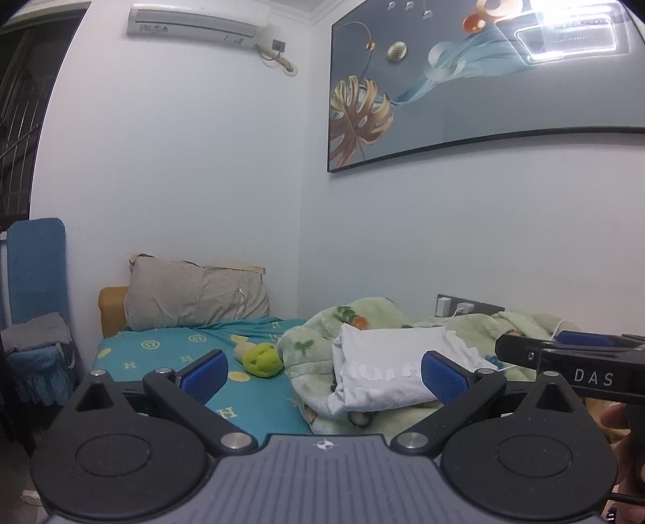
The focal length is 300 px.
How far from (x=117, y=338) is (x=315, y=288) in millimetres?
1023

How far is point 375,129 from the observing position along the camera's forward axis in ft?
3.69

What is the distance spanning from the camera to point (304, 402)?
0.56 m

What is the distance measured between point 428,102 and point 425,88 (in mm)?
63

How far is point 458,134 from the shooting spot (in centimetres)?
82.0

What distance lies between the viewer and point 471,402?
0.07 meters

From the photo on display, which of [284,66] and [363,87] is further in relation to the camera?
[284,66]

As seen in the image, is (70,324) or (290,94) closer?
(70,324)

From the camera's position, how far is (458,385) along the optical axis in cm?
10.1

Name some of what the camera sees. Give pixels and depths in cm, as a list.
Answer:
- yellow-green plush toy (261, 359): 87.4 cm
- grey pillow (193, 294): 121.4 cm
- white folded garment (387, 363): 46.6 cm
- green fleece blanket (318, 343): 59.8 cm
- teal sheet (169, 355): 91.8 cm

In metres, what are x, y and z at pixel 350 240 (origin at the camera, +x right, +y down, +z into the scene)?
(0.114, -0.183, 1.354)

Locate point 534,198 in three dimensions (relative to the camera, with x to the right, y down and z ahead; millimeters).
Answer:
(581, -229, 666)

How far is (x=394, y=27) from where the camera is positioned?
3.078 ft

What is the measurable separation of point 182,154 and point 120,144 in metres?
0.34

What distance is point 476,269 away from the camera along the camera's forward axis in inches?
33.34

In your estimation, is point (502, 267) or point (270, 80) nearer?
point (502, 267)

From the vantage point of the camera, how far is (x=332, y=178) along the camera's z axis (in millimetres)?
1435

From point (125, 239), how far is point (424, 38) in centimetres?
157.2
